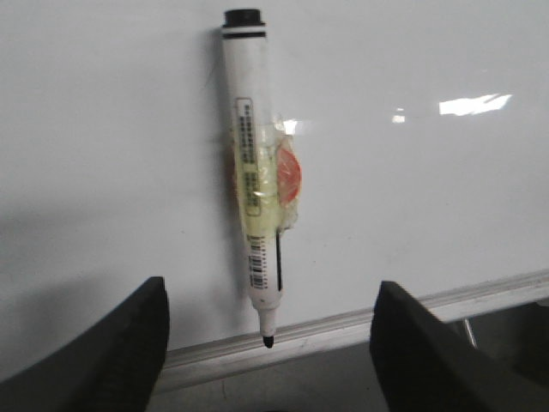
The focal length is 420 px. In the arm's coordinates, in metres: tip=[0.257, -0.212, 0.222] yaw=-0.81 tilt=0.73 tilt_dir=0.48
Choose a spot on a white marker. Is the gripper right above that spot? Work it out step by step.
White marker: pixel (244, 36)
Going straight down, the gripper lands at: (219, 320)
Offset right in the picture ≈ -0.013 m (measured in the arm's xy plane; from this camera angle, the point appears right of the landing spot)
Offset up in the picture ≈ 0.088 m
Picture right, in the arm's axes = (cos(yaw), sin(yaw)) = (cos(-0.81), sin(-0.81)) = (0.689, -0.724)
Picture up, in the arm's axes = (-sin(yaw), cos(yaw)) = (0.724, 0.689)
Move = offset right × picture right + offset up × picture up = -0.013 × (0.689, -0.724) + 0.088 × (0.724, 0.689) = (0.055, 0.070) m
Goal = tip + move = (0.257, -0.212) + (0.055, 0.070) = (0.312, -0.142) m
Length of the move = √(0.055² + 0.070²) = 0.089 m
Lined up (within 0.02 m)? 0.089 ≥ 0.02, so no
